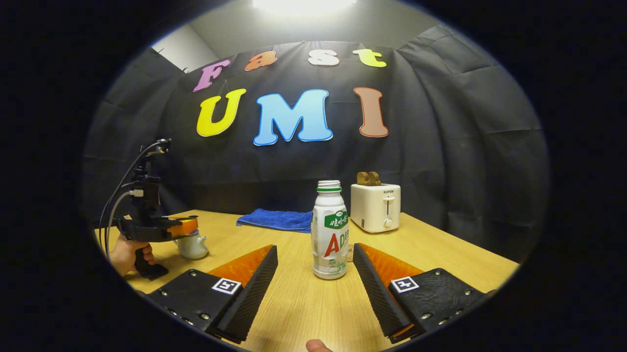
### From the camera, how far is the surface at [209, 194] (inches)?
Maybe 26.1 in.

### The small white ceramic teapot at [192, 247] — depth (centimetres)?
Looks like 23.3 cm.

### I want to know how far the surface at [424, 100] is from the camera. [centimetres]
That's 58.8 cm.

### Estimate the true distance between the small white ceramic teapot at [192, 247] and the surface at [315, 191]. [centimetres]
My estimate is 50.4 cm.

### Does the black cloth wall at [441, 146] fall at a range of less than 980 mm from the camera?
Yes.

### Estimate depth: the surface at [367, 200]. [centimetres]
43.8 cm, roughly.

